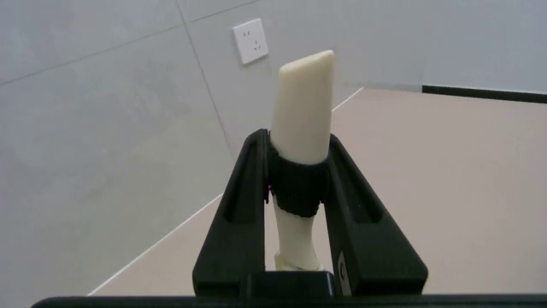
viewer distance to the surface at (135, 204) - 57.0 cm.
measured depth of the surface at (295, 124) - 8.8 cm.
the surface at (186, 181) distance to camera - 64.7 cm.
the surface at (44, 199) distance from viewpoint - 45.8 cm.
